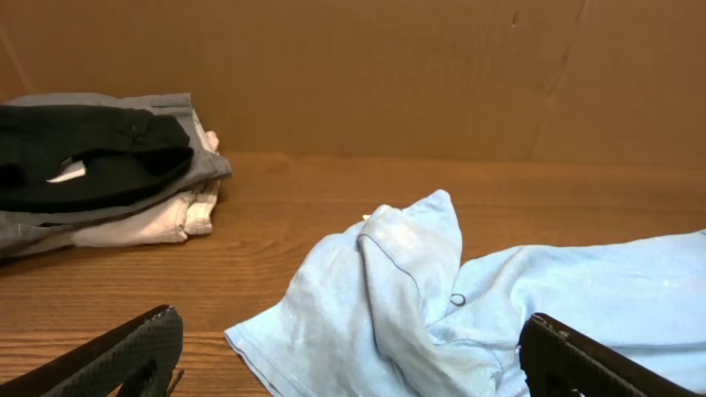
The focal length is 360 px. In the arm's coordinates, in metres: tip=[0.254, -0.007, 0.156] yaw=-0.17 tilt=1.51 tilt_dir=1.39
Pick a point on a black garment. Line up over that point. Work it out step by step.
Black garment: at (128, 142)
Going straight down, the gripper lands: below the image
Offset right in the image ≈ -0.232 m
Offset up in the image ≈ 0.287 m
Image right, in the arm's axes = (cos(yaw), sin(yaw)) = (cos(-0.17), sin(-0.17)) = (0.986, -0.169)
Image up, in the arm's axes = (-sin(yaw), cos(yaw)) = (0.169, 0.986)
Move = offset right × image right + offset up × image up = -0.232 × (0.986, -0.169) + 0.287 × (0.169, 0.986) = (-0.180, 0.322) m
New position = tip + move = (0.254, -0.007) + (-0.180, 0.322) = (0.074, 0.315) m
Length of the move = √((-0.180)² + 0.322²) = 0.369 m
Lined up before the move (within 0.02 m)? 0.369 ≥ 0.02, so no
